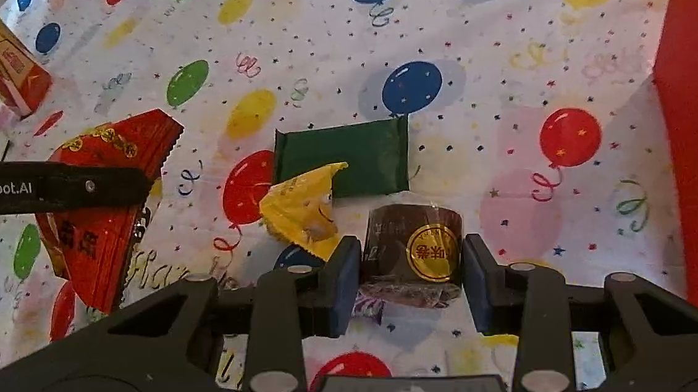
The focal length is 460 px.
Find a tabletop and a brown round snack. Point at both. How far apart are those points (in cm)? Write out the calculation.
Tabletop: pixel (446, 22), depth ≈ 32.7 cm
Brown round snack: pixel (412, 250), depth ≈ 12.9 cm
Gap in the image plane ≈ 11.8 cm
Depth gap = 32.7 − 12.9 = 19.8 cm
Total distance = √(gap in the image plane² + depth gap²) = √(11.8² + 19.8²) = 23.0 cm
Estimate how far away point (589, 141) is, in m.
0.245
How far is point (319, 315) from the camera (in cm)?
8.5
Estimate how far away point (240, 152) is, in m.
0.296
